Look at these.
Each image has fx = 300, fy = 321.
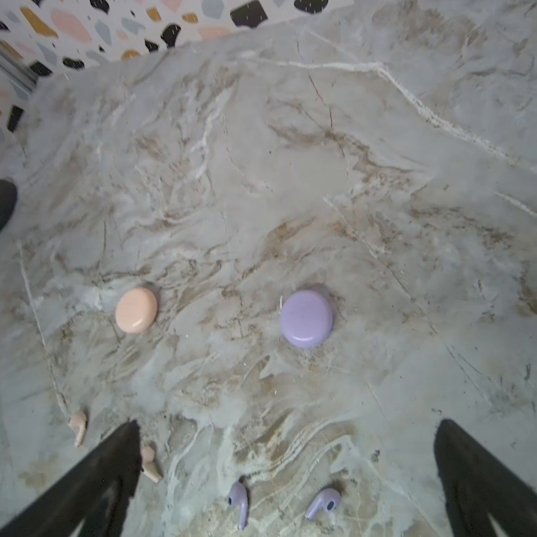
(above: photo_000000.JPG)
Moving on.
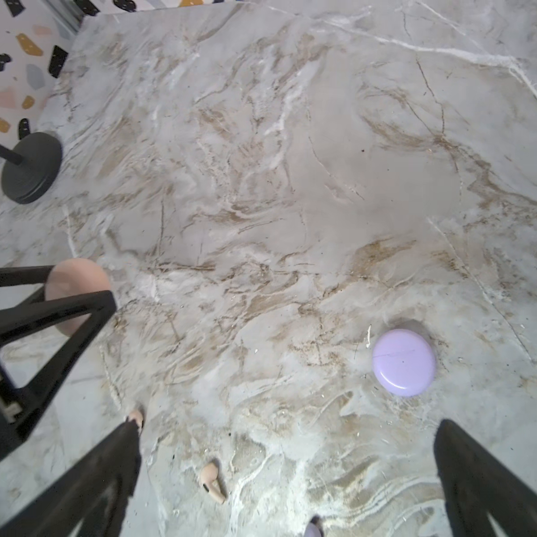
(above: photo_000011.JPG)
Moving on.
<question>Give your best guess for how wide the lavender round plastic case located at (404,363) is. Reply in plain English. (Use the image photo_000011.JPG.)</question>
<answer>The true width of the lavender round plastic case located at (404,363) is 0.051 m.</answer>
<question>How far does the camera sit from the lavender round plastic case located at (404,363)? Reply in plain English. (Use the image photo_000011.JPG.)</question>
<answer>By my estimate, the lavender round plastic case located at (404,363) is 0.242 m from the camera.</answer>
